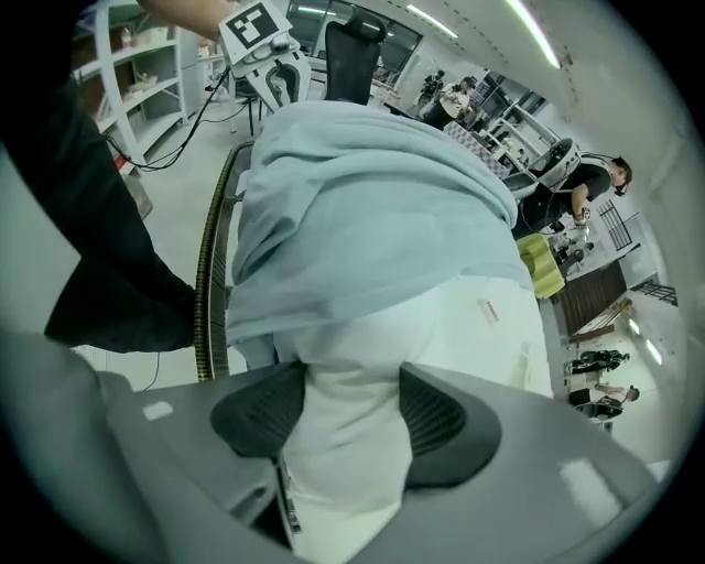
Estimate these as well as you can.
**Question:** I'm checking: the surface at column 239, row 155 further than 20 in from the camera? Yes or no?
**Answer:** no

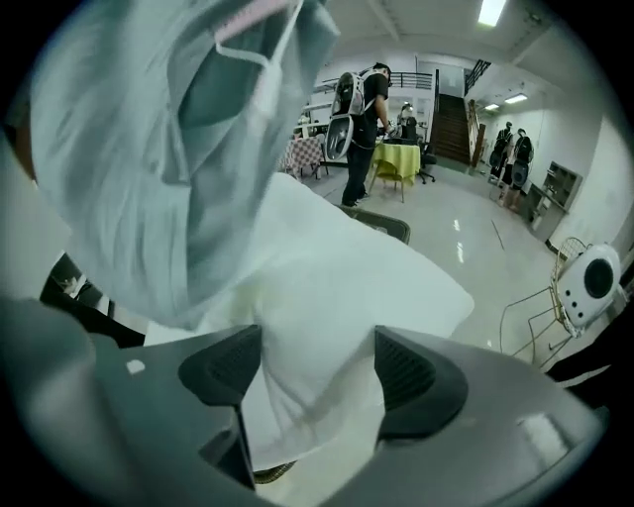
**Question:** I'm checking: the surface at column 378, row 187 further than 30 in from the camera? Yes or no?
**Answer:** yes

